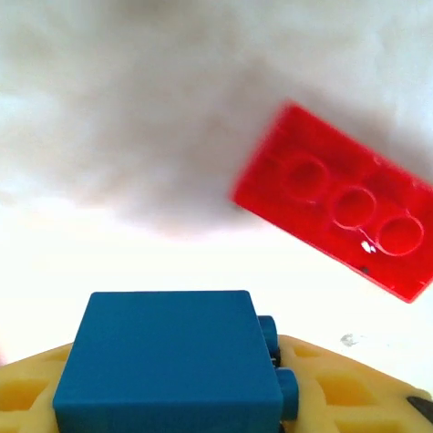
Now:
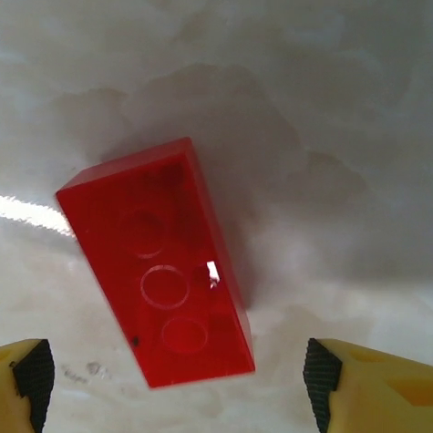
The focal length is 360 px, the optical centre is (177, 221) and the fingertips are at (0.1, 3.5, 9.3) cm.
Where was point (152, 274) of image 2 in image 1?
[335, 205]
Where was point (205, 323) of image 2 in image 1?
[409, 213]
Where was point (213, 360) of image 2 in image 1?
out of view
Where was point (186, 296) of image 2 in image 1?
[375, 202]
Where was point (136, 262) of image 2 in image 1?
[317, 206]
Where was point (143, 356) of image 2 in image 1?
[379, 277]
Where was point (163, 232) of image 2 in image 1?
[321, 169]
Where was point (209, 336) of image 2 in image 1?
[422, 223]
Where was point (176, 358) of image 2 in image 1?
[409, 260]
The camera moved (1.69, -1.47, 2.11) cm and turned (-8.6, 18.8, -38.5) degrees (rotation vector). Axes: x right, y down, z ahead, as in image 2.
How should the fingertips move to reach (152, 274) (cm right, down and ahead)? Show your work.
Match in image 1: (335, 205)
Lens distortion: small
With the camera's turn undone = (335, 205) rotated by (8.6, -18.8, 38.5) degrees = (210, 215)
Disparity in y = 215 - 274 = -59 px
Pixels from centre = 215 - 221 = -6 px
Depth = (focal length · move down - pixels from centre · move ahead) / disparity = (360 · (-1.47) - (-6) · 2.11) / (-59) = (-529.2 - (-12.66)) / (-59) = -516.54 / (-59) = 8.8 cm
Right of the camera = (x - centre x) · depth / focal length = (152 - 177) · 8.8 / 360 = -0.6 cm
Down from the camera = (y - centre y) · depth / focal length = (274 - 221) · 8.8 / 360 = 1.3 cm
Offset = (right, down, depth) - fingertips = (-0.6, 1.3, 8.8) - (0.1, 3.5, 9.3) = (-0.7, -2.2, -0.5) cm
Between the fingers? no
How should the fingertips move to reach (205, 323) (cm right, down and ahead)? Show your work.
Match in image 1: (409, 213)
Lens distortion: small
With the camera's turn undone = (409, 213) rotated by (8.6, -18.8, 38.5) degrees = (251, 258)
Disparity in y = 258 - 323 = -65 px
Pixels from centre = 258 - 221 = 37 px
Depth = (focal length · move down - pixels from centre · move ahead) / disparity = (360 · (-1.47) - 37 · 2.11) / (-65) = (-529.2 - 78.07) / (-65) = -607.27 / (-65) = 9.3 cm
Right of the camera = (x - centre x) · depth / focal length = (205 - 177) · 9.3 / 360 = 0.7 cm
Down from the camera = (y - centre y) · depth / focal length = (323 - 221) · 9.3 / 360 = 2.6 cm
Offset = (right, down, depth) - fingertips = (0.7, 2.6, 9.3) - (0.1, 3.5, 9.3) = (0.6, -0.9, 0.0) cm
Between the fingers? yes
